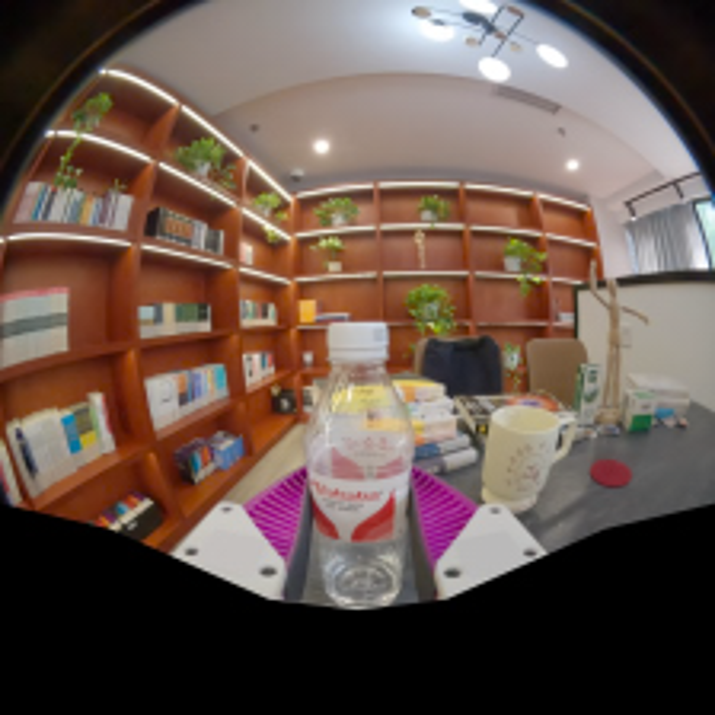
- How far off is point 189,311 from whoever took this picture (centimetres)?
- ~142.0 centimetres
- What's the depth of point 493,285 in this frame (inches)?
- ~91.0 inches
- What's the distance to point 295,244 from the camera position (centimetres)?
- ~245.1 centimetres
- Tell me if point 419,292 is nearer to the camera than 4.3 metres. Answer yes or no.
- yes
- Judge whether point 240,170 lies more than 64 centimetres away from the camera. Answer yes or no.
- yes
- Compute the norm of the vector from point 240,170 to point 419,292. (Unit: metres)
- ~1.718 metres
